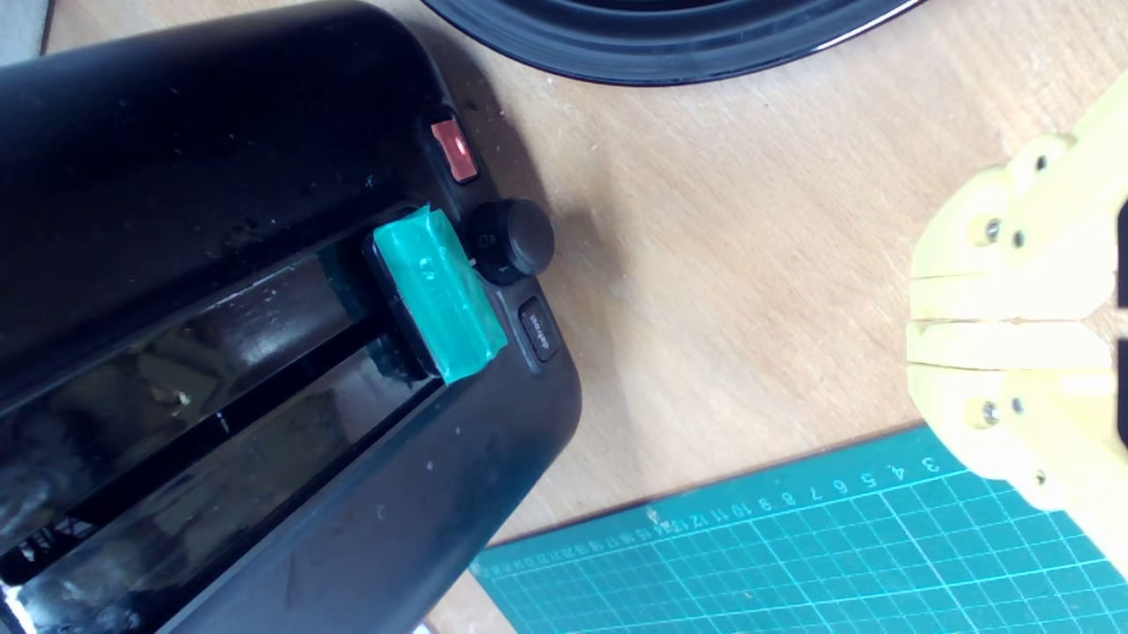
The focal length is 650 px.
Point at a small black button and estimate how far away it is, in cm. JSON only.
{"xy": [534, 315], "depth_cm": 30.8}
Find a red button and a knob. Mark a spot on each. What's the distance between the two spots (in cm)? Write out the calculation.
Red button: pixel (448, 133), depth ~ 27.9 cm
Knob: pixel (511, 240), depth ~ 27.4 cm
Offset in the image plane ~ 5.3 cm
Depth offset = 27.9 - 27.4 = 0.5 cm
Total distance = sqrt(offset in the image plane**2 + depth offset**2) = sqrt(5.3**2 + 0.5**2) = 5.3 cm
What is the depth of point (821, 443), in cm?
31.8
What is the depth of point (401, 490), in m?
0.238
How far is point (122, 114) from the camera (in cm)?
18.7
